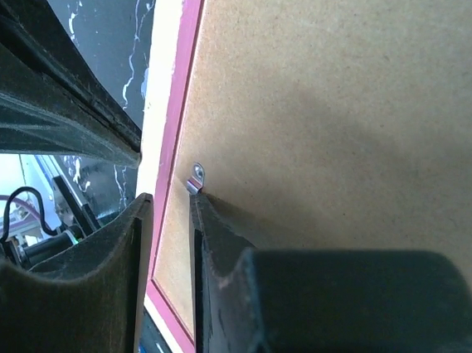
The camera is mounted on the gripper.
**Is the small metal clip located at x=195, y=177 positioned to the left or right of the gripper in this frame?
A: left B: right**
B

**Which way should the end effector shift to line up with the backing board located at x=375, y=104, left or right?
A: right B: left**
A

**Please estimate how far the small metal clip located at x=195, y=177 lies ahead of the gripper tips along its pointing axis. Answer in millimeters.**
7 millimeters

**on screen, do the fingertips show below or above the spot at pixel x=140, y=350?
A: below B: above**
B

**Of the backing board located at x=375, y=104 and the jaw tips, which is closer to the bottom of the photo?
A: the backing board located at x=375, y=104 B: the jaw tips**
B

